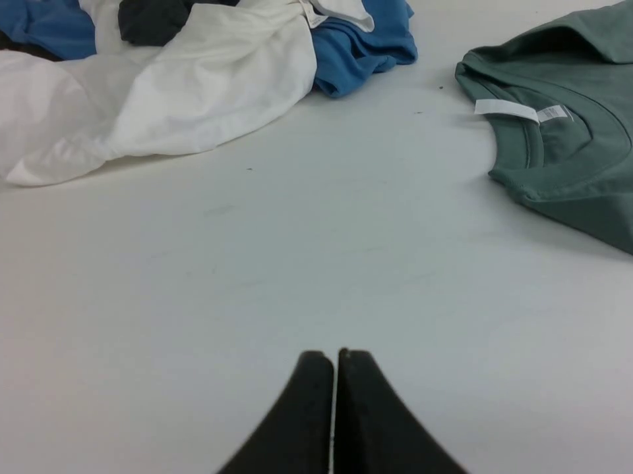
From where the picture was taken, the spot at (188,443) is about 10.1 inches away.
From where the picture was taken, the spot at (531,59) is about 20.0 inches away.
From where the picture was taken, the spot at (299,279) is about 12.9 inches away.
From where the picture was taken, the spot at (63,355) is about 11.7 inches away.
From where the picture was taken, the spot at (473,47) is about 22.0 inches away.
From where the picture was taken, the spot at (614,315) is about 11.7 inches away.
